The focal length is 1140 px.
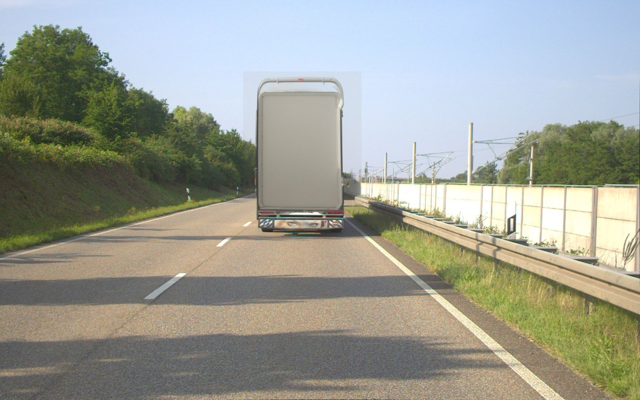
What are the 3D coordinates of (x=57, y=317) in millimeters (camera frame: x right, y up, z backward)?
(-2875, -1328, -12603)

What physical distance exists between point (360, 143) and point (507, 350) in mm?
19693

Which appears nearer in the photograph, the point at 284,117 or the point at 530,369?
the point at 530,369

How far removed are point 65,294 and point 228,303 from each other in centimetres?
238

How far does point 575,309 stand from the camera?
12.7 m

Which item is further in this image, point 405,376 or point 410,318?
point 410,318

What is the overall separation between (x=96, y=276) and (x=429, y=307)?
6.28 m

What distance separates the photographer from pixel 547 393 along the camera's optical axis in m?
8.39

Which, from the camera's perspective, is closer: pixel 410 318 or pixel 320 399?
pixel 320 399

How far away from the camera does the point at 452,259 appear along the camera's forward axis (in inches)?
819

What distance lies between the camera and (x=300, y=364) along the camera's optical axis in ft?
31.4

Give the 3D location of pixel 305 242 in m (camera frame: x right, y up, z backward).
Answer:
(-0.31, -1.15, -28.21)

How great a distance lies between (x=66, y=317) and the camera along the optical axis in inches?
498

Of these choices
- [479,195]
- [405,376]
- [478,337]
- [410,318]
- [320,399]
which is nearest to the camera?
[320,399]

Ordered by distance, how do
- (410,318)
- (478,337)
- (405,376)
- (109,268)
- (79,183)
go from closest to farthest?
(405,376) → (478,337) → (410,318) → (109,268) → (79,183)

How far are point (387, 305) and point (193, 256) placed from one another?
9421 millimetres

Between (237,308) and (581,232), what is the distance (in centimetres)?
3797

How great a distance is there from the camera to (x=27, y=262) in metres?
20.5

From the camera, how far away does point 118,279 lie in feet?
56.9

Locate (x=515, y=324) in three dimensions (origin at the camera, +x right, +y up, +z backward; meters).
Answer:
(2.07, -1.34, -11.96)

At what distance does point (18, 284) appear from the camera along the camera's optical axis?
1638cm

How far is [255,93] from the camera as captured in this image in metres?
30.2

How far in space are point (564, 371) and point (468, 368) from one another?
78 cm
